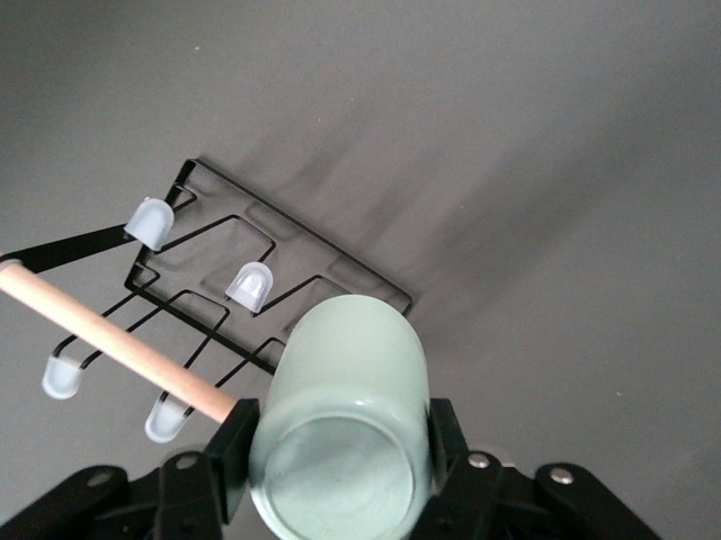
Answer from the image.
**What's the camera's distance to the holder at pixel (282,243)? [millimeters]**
375 mm

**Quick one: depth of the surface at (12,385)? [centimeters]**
40.7 cm

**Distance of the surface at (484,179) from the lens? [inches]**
14.2 in

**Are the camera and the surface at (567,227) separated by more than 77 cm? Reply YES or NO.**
NO

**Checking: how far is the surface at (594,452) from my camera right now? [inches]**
16.4 in

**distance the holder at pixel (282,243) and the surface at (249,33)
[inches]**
6.6 in

